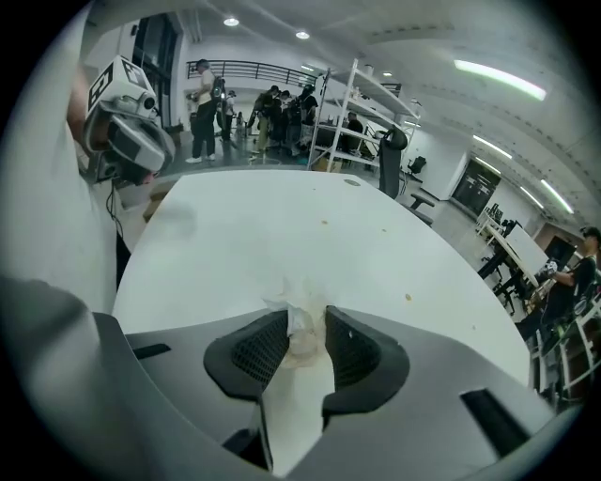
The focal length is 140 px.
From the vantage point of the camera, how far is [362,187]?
0.43m

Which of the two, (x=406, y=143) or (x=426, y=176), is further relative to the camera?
(x=426, y=176)

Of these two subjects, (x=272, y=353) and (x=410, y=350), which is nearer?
(x=272, y=353)

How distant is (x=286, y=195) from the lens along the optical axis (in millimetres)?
288

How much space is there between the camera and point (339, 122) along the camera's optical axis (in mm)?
1544

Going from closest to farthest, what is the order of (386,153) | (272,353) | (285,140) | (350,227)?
(272,353)
(350,227)
(386,153)
(285,140)

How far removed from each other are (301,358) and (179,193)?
0.36m

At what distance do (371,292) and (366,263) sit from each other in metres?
0.04

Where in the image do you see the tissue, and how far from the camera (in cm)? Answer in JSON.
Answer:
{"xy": [293, 318], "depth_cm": 10.2}

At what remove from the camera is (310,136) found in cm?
246.1

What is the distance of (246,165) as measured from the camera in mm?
2089

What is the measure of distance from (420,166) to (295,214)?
23.230ft

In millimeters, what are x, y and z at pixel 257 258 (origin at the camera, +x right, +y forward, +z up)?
(-56, 157, -22)

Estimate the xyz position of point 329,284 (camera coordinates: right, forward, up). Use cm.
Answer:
(2.4, 14.8, -4.8)

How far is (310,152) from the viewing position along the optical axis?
2.26m

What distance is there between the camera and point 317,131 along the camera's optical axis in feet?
7.10

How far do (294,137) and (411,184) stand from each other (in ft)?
17.15

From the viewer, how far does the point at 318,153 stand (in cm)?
232.5
